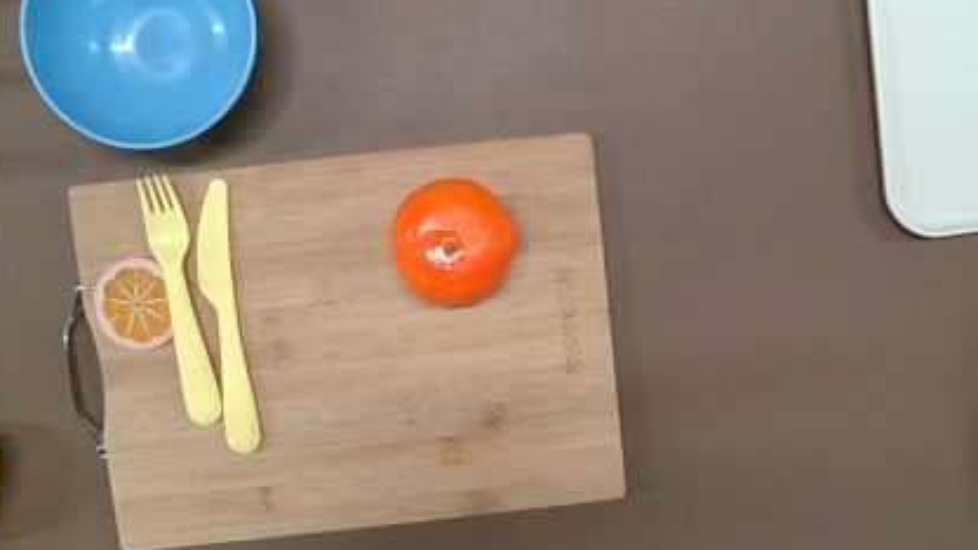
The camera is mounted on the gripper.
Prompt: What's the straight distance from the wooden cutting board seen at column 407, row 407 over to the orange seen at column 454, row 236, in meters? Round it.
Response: I'd say 0.13 meters.

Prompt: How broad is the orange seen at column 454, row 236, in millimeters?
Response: The orange seen at column 454, row 236: about 70 millimeters.

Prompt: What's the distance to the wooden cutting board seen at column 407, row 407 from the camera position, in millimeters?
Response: Close to 581 millimeters.

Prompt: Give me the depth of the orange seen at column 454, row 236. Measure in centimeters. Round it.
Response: The camera is 52 centimeters from the orange seen at column 454, row 236.

